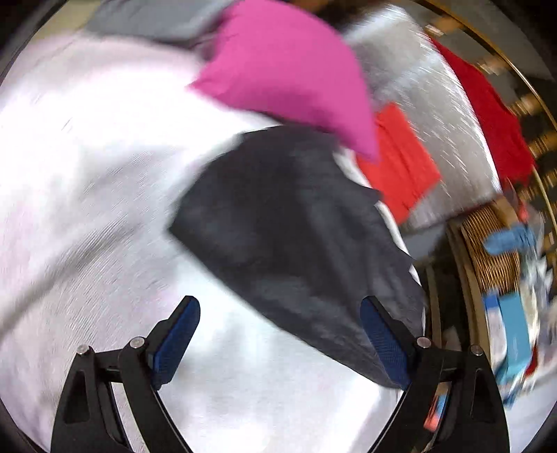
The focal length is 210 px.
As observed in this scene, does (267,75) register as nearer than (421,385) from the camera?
No

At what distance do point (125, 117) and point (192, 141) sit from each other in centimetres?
9.3

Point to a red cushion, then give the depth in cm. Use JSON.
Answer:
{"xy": [403, 163], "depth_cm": 70.7}

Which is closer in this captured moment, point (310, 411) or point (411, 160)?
point (310, 411)

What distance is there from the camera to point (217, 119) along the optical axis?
0.874 feet

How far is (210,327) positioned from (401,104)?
0.99 m

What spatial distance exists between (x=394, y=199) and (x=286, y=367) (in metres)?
0.74

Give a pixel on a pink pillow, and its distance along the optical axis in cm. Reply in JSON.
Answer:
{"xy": [288, 70], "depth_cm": 26.7}

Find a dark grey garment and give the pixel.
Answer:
(288, 227)

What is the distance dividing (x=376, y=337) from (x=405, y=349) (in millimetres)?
23

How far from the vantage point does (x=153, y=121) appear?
192 mm

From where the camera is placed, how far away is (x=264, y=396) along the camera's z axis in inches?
6.59

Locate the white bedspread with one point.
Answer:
[87,156]

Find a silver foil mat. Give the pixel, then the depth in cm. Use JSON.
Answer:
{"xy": [417, 87], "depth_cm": 57.2}

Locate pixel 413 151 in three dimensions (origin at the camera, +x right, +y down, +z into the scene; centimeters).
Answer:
(55.7, -36.5, 70.6)

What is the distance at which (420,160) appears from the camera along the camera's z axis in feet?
2.36

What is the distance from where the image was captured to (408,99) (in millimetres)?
631

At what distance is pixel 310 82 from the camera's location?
11.34 inches

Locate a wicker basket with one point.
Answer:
[492,269]

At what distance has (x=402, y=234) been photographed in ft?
3.43

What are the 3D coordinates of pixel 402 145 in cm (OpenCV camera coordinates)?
(49.7, -37.7, 69.6)

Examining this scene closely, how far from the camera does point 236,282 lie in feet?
0.65

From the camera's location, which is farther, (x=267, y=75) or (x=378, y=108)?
(x=378, y=108)
